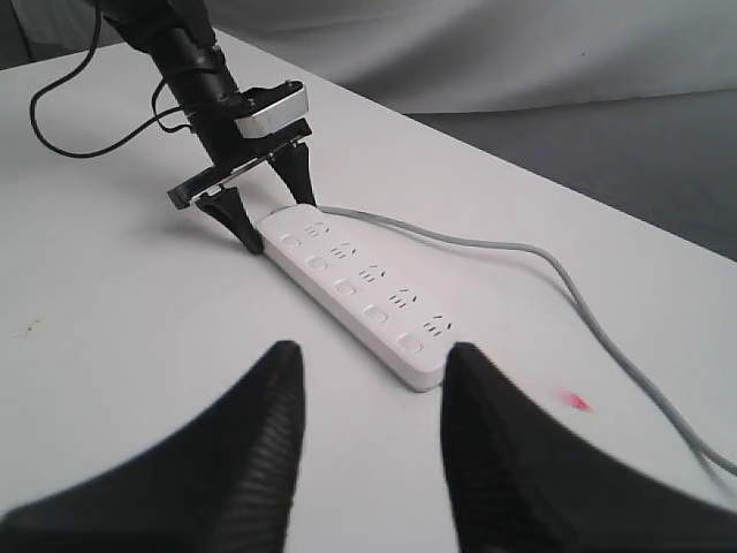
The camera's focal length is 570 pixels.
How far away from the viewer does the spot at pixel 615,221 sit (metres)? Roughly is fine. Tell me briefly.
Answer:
Roughly 0.65 m from the viewpoint.
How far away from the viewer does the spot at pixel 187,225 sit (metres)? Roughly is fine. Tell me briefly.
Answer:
Roughly 0.60 m from the viewpoint.
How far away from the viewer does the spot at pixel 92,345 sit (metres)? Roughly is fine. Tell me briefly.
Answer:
Roughly 0.47 m from the viewpoint.
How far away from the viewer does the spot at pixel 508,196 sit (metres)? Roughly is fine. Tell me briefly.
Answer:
Roughly 0.67 m from the viewpoint.
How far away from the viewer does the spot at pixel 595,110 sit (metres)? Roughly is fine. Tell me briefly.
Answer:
Roughly 0.90 m from the viewpoint.
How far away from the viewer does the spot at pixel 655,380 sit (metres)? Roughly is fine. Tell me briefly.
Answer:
Roughly 0.48 m from the viewpoint.
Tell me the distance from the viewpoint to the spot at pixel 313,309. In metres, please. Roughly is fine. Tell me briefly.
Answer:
0.52 m.
